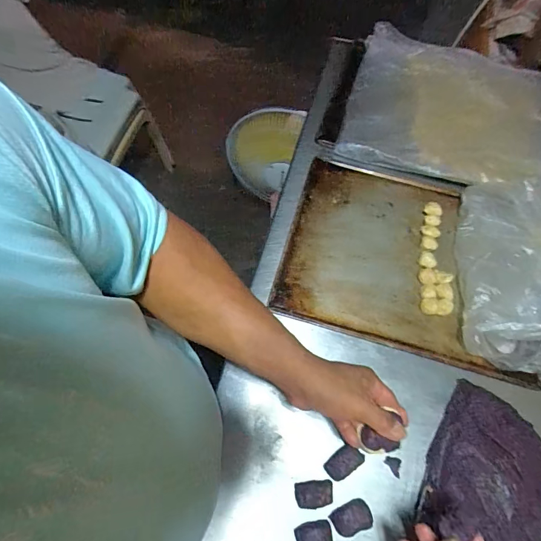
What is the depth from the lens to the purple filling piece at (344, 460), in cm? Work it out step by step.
Opposite edges: (329, 476), (357, 449)
Actual size across the line of sight ≈ 5.5 cm
Apparent size = sqrt((357 - 329)^2 + (476 - 449)^2) = 39 px
Focal length ≈ 380 px
Distance from the camera = focal length * actual size / apparent size = 380 * 5.5 / 39 = 53.6 cm
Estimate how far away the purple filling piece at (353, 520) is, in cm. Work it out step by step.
Opposite edges: (333, 526), (370, 508)
Actual size across the line of sight ≈ 5.5 cm
Apparent size = sqrt((370 - 333)^2 + (526 - 508)^2) = 41 px
Distance from the camera = focal length * actual size / apparent size = 380 * 5.5 / 41 = 51.0 cm
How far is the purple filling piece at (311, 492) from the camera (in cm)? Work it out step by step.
Opposite edges: (294, 494), (332, 494)
Actual size across the line of sight ≈ 5.3 cm
Apparent size = 332 - 294 = 38 px
Distance from the camera = focal length * actual size / apparent size = 380 * 5.3 / 38 = 53.0 cm
